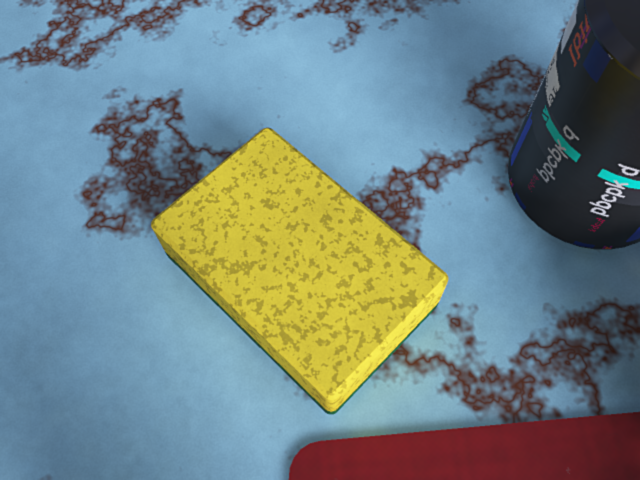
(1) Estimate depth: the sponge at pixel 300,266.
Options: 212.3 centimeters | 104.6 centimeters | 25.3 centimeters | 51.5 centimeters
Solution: 25.3 centimeters
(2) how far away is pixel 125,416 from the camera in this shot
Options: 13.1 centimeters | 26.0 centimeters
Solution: 26.0 centimeters
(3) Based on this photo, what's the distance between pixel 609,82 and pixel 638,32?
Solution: 1.6 centimeters.
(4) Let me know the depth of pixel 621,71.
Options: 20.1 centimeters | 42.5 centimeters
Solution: 20.1 centimeters
